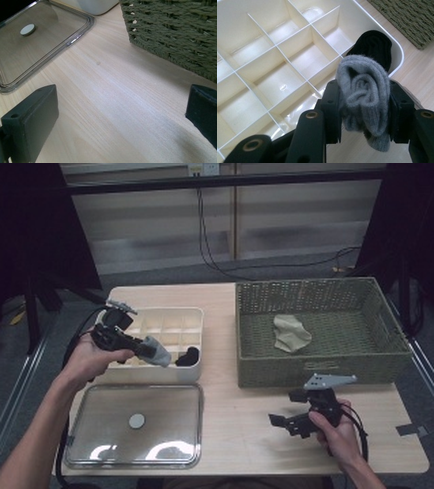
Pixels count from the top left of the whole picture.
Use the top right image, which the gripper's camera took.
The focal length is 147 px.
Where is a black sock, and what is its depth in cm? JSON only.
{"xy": [372, 46], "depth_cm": 19.4}
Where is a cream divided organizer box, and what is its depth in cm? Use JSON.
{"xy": [254, 68], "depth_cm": 19.5}
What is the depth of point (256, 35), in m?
0.231
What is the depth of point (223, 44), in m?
0.202
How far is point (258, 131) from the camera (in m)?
0.200
